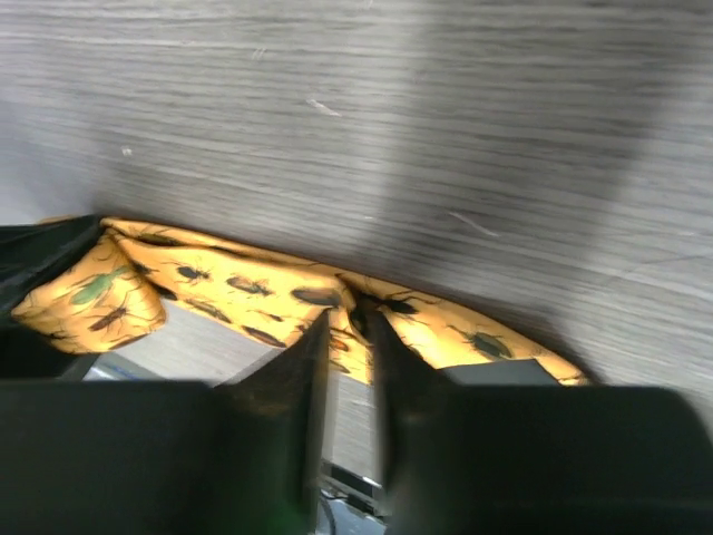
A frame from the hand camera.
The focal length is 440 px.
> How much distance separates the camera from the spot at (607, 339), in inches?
4.7
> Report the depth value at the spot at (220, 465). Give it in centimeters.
3.6
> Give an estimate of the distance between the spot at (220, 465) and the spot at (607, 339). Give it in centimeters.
11.5
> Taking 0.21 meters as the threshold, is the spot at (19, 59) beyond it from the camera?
No
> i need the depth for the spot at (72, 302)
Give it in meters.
0.192
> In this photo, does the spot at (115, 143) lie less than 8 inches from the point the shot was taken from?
Yes
